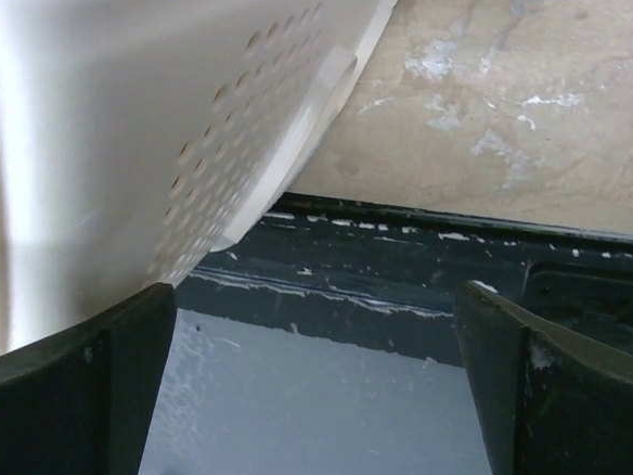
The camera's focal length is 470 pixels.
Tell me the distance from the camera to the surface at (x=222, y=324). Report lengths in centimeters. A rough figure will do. 40 centimeters
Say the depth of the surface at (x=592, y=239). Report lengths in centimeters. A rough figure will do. 25 centimeters
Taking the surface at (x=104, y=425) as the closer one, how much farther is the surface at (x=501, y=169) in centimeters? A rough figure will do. 15 centimeters
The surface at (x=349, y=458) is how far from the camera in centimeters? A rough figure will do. 46 centimeters
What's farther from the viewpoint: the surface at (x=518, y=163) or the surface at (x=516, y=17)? the surface at (x=518, y=163)
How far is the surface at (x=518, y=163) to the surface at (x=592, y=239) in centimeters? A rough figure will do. 6 centimeters
